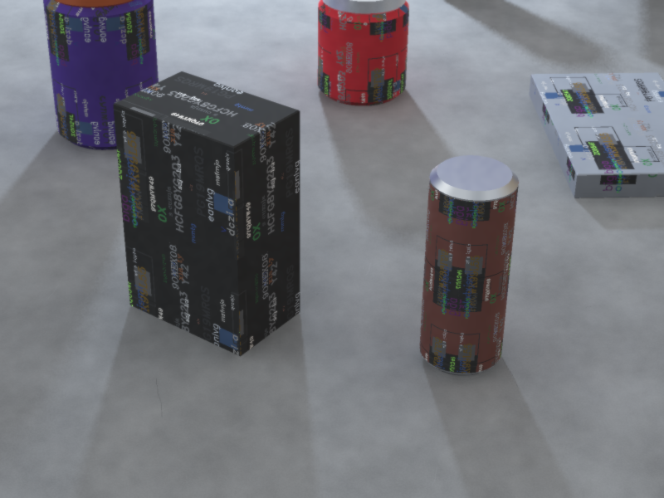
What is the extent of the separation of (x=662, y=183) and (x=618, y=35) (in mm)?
338

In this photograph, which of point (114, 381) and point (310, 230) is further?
point (310, 230)

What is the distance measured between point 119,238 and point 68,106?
16.1 centimetres

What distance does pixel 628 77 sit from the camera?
3.819 feet

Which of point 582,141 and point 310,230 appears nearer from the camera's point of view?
point 310,230

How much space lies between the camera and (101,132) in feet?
3.485

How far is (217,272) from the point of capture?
0.810 m

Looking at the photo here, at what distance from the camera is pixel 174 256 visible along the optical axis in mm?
828

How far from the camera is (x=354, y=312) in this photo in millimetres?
877

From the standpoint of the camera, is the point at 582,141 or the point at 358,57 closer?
the point at 582,141

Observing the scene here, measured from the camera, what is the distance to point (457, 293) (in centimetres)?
78.2

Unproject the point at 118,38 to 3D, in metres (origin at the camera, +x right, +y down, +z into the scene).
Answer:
(-0.170, -0.167, 1.024)

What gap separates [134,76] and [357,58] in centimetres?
20.1

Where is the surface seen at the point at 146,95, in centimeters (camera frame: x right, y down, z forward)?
(-11.7, -9.7, 81.2)

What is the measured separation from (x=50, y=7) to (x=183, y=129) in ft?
1.011

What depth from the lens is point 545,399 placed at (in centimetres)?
79.9

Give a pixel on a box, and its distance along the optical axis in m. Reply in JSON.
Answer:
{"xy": [604, 131], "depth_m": 1.070}

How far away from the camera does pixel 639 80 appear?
1.160 m
